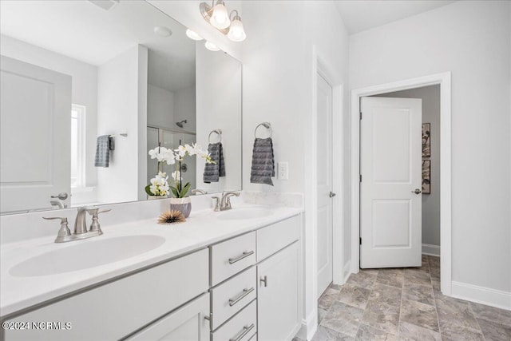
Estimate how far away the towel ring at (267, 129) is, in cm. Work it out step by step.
Endpoints: (254, 130), (272, 130)
Real span ≈ 13.9 cm
Span in the image = 272 − 254 = 18 px
Focal length ≈ 240 px
Depth = focal length × real span / span in the image = 240 × 13.9 / 18 = 185.3 cm
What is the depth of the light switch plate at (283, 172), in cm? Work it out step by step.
Endpoints: (283, 161), (283, 180)
Real span ≈ 13.4 cm
Span in the image = 180 − 161 = 19 px
Depth = focal length × real span / span in the image = 240 × 13.4 / 19 = 169.3 cm
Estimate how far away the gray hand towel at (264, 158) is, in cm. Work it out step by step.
Endpoints: (266, 137), (262, 184)
Real span ≈ 33.8 cm
Span in the image = √((266 − 262)² + (184 − 137)²) = 47 px
Depth = focal length × real span / span in the image = 240 × 33.8 / 47 = 172.6 cm
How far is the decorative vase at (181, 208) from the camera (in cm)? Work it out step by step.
Endpoints: (169, 207), (191, 207)
Real span ≈ 12.1 cm
Span in the image = 191 − 169 = 22 px
Depth = focal length × real span / span in the image = 240 × 12.1 / 22 = 132.0 cm
